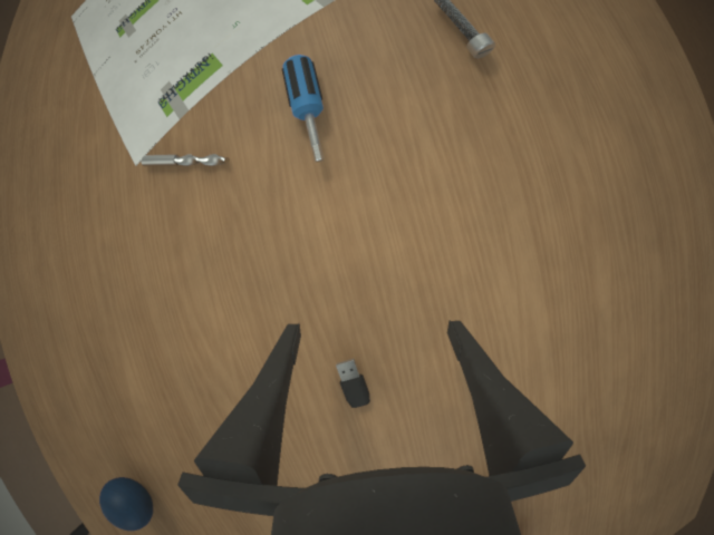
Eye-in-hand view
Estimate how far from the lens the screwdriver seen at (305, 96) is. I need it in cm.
around 17.9 centimeters
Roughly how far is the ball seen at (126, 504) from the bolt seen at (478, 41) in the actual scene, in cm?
around 46.2 centimeters
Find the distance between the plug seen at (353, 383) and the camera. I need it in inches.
around 7.8 inches
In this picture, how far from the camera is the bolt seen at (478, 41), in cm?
around 17.2 centimeters
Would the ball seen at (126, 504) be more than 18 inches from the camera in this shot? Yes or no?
no
